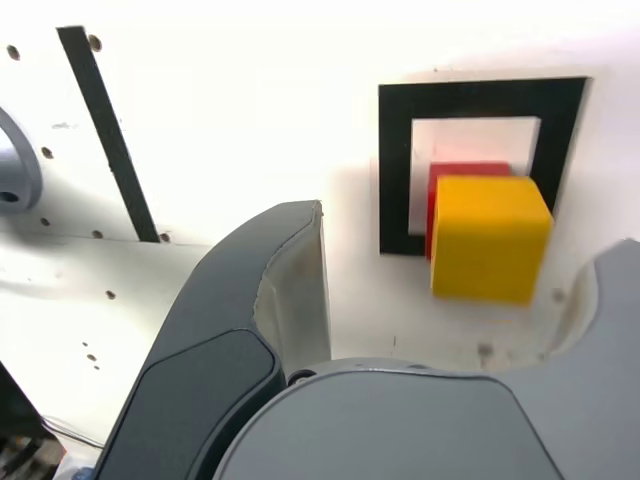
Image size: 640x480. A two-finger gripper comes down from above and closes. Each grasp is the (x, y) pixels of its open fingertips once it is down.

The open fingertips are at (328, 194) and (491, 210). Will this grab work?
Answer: No

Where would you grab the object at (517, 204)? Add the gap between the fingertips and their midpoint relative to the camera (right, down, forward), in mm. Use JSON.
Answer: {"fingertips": [[409, 221], [556, 228]], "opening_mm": 63, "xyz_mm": [74, -7, 178]}

